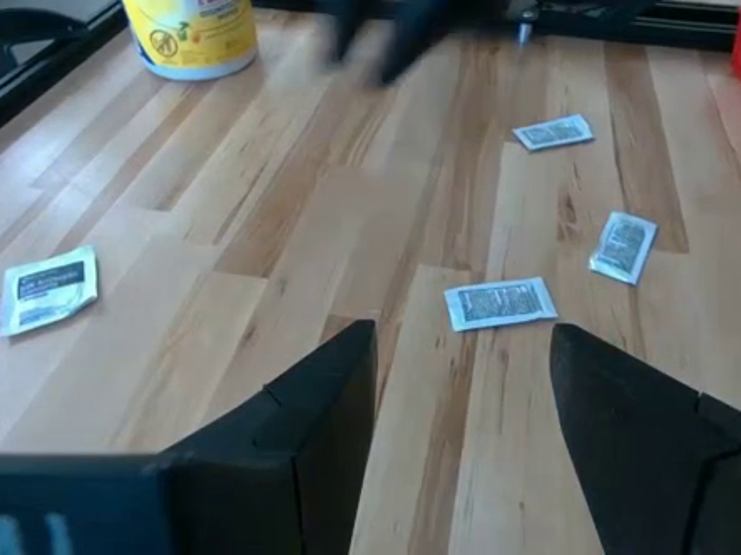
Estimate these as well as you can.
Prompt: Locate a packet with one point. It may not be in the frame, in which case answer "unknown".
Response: x=500, y=301

